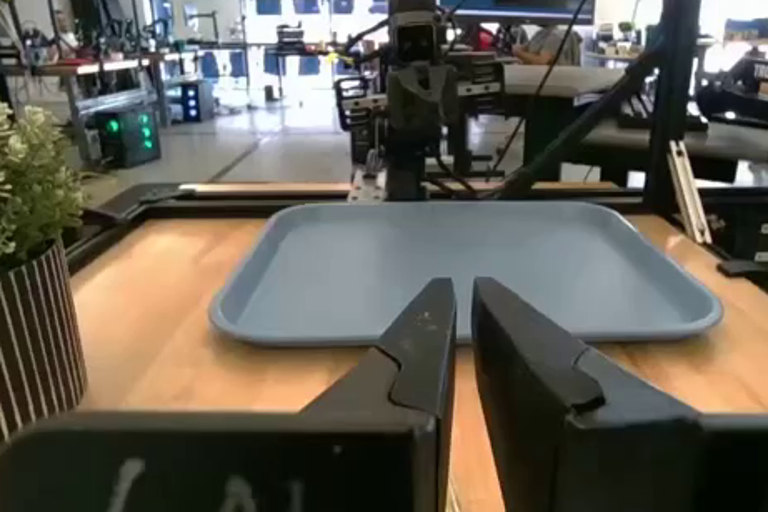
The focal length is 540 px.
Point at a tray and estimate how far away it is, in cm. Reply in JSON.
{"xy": [342, 261], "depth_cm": 60.4}
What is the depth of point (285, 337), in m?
0.434
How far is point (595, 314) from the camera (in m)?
0.493
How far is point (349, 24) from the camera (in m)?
5.309
